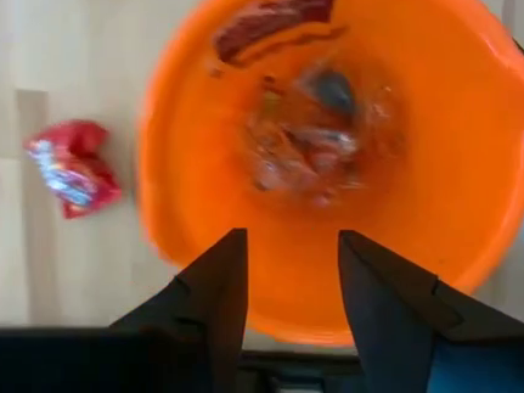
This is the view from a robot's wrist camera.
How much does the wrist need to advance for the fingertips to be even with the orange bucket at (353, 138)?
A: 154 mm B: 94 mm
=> A
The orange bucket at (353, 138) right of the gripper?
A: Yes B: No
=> A
